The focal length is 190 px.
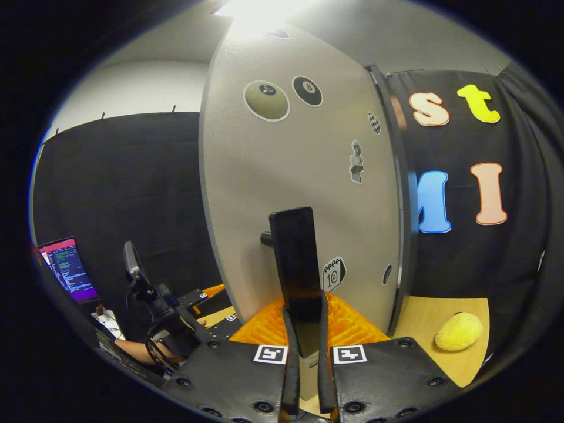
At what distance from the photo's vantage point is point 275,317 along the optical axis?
99 millimetres

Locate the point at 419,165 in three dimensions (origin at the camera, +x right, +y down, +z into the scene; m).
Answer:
(0.587, -0.237, 0.636)

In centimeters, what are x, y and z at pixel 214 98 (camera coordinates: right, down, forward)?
(-4.8, -8.3, 9.7)

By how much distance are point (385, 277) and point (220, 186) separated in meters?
0.323

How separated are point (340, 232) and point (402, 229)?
0.750 feet

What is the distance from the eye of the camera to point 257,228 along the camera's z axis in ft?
0.388

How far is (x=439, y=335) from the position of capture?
12.15 inches

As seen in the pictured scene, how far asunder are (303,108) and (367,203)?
15.5cm

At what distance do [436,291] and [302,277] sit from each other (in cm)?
94.8

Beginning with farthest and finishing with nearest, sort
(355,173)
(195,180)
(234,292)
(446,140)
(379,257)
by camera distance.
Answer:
(195,180), (446,140), (379,257), (355,173), (234,292)

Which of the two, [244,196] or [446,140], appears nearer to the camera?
[244,196]

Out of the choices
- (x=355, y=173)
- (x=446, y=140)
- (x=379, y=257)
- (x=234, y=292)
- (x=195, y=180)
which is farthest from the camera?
(x=195, y=180)

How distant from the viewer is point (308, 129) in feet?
0.496

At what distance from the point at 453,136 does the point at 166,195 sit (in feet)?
5.080

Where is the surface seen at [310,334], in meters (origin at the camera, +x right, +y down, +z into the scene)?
(0.016, 0.098, 0.104)

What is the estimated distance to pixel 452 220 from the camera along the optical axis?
551 mm

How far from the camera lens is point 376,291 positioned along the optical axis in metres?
0.265

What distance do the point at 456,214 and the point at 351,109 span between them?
740 mm

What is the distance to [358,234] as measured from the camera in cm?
21.2

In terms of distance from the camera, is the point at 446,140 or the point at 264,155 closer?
the point at 264,155

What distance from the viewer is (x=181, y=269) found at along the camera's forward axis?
1013 millimetres

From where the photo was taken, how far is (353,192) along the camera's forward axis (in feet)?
0.658

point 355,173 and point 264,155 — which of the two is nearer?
point 264,155
